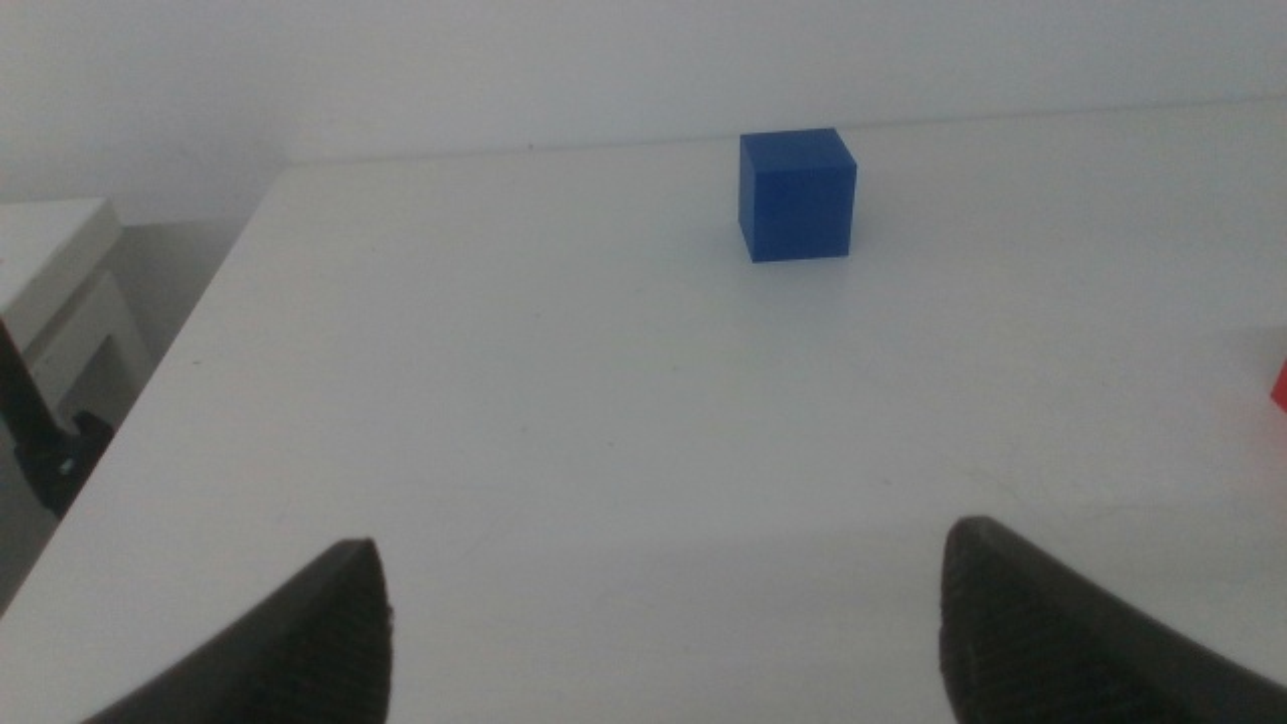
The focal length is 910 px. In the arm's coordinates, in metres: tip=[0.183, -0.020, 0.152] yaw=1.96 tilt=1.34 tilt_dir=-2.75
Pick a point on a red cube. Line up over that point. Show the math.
Red cube: at (1281, 383)
Spot straight below the gripper: below the picture
Error right in the picture ~ 0.244 m
Error up in the picture ~ 0.207 m
Picture right, in the arm's axes = (cos(yaw), sin(yaw)) = (cos(1.96), sin(1.96)) = (-0.379, 0.925)
Picture up, in the arm's axes = (-sin(yaw), cos(yaw)) = (-0.925, -0.379)
Move = error right * picture right + error up * picture up = 0.244 * (-0.379, 0.925) + 0.207 * (-0.925, -0.379) = (-0.284, 0.147) m
New position = tip + move = (0.183, -0.020) + (-0.284, 0.147) = (-0.101, 0.127) m
Length of the move = sqrt((-0.284)**2 + 0.147**2) = 0.320 m
Already lined up (within 0.02 m)? 0.320 >= 0.02, so no
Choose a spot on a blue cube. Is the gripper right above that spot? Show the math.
Blue cube: at (799, 194)
Spot straight below the gripper: below the picture
Error right in the picture ~ 0.073 m
Error up in the picture ~ 0.330 m
Picture right, in the arm's axes = (cos(yaw), sin(yaw)) = (cos(1.96), sin(1.96)) = (-0.379, 0.925)
Picture up, in the arm's axes = (-sin(yaw), cos(yaw)) = (-0.925, -0.379)
Move = error right * picture right + error up * picture up = 0.073 * (-0.379, 0.925) + 0.330 * (-0.925, -0.379) = (-0.333, -0.058) m
New position = tip + move = (0.183, -0.020) + (-0.333, -0.058) = (-0.150, -0.078) m
Length of the move = sqrt((-0.333)**2 + (-0.058)**2) = 0.338 m
Lined up (within 0.02 m)? 0.338 >= 0.02, so no
